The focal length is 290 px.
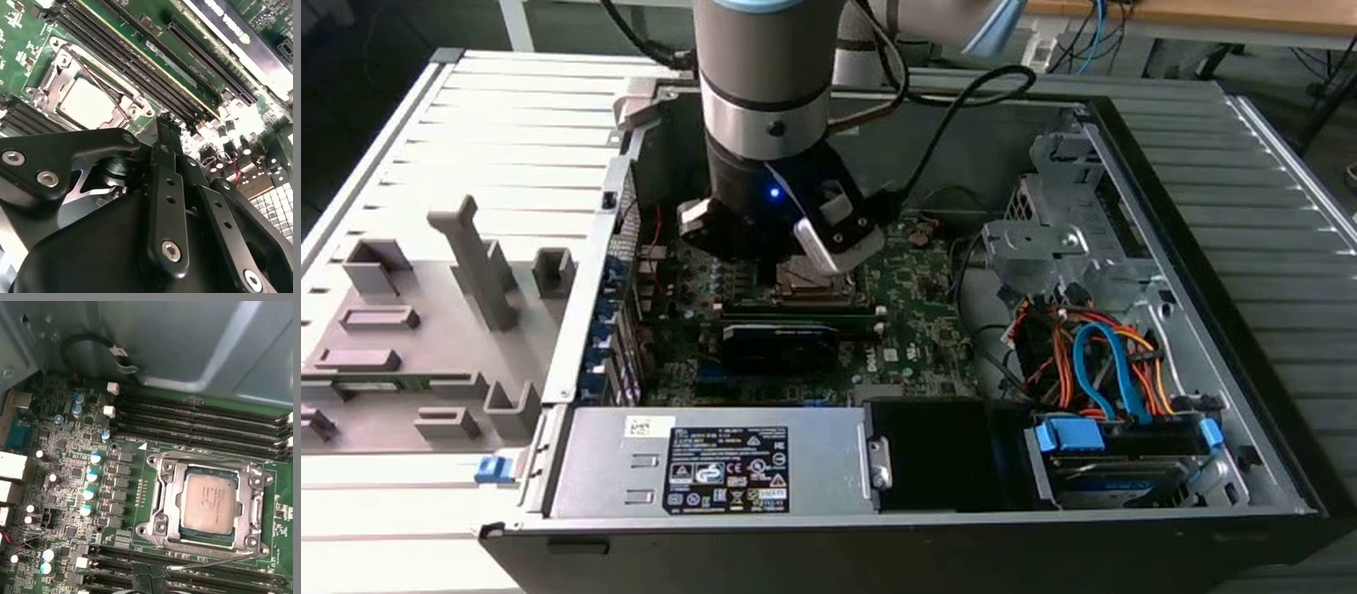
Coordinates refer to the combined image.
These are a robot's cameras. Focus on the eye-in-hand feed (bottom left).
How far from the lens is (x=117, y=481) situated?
221mm

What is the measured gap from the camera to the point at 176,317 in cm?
17.3

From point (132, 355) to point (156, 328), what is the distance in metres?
0.04

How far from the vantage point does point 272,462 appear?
24.2 cm

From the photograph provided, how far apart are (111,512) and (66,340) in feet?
0.41

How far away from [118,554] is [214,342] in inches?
6.35

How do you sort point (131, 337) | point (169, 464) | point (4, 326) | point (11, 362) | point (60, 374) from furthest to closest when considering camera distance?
point (60, 374) > point (169, 464) > point (131, 337) > point (11, 362) > point (4, 326)

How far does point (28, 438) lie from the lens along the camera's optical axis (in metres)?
0.23

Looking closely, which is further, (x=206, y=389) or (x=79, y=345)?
(x=206, y=389)

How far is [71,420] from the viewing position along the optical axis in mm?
238

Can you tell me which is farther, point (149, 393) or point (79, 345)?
point (149, 393)

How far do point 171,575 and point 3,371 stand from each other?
0.589 ft

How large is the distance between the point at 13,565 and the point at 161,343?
0.637ft

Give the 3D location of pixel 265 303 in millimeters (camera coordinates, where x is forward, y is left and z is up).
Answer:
(150, -60, 73)

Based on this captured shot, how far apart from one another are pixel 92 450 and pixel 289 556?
0.568 feet

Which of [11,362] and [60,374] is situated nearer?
[11,362]

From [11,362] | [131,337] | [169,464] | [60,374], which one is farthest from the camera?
[60,374]

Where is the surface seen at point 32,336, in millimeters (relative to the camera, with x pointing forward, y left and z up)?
(171, 69, 68)

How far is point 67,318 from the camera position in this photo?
180 millimetres

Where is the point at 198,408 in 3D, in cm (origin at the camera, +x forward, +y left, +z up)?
(24.3, -4.3, 3.2)

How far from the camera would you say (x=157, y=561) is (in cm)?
21.1

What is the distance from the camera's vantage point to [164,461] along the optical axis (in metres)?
0.23

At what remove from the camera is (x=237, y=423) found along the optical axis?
9.62 inches
